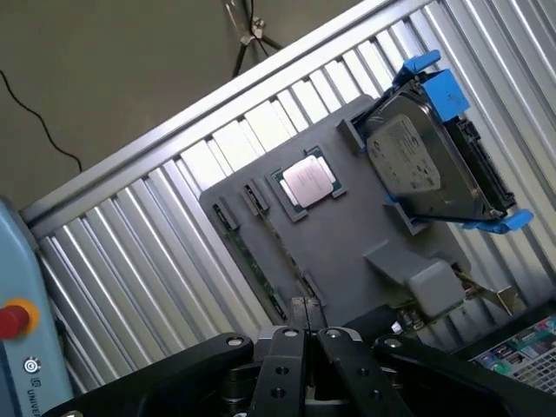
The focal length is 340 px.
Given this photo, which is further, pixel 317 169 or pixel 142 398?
pixel 317 169

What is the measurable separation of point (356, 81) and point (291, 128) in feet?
0.275

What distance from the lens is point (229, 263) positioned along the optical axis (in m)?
0.366

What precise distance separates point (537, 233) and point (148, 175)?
0.424m

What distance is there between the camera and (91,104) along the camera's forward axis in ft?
3.946

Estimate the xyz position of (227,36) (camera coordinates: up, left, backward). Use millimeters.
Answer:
(608, 174, -1175)

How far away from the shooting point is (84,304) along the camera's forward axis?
0.374 m

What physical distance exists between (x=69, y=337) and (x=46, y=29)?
1298 millimetres

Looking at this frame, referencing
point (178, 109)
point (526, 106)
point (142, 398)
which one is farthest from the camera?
point (178, 109)

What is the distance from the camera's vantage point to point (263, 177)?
35.1cm

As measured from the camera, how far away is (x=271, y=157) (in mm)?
352

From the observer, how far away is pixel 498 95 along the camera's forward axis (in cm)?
36.3

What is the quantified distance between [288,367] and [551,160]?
41.5cm

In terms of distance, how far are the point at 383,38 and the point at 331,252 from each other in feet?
0.757

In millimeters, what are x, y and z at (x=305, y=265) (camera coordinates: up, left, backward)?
(-55, -29, -355)

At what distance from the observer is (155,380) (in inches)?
3.25

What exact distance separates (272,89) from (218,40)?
963 millimetres

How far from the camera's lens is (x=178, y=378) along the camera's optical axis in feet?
0.278

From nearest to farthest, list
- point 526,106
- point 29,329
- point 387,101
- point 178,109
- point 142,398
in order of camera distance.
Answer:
point 142,398 < point 387,101 < point 29,329 < point 526,106 < point 178,109

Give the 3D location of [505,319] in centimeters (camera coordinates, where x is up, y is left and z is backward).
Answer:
(-11.5, -24.5, -36.4)

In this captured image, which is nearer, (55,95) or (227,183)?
(227,183)

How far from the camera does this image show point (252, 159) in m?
0.359

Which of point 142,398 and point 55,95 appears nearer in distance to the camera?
point 142,398
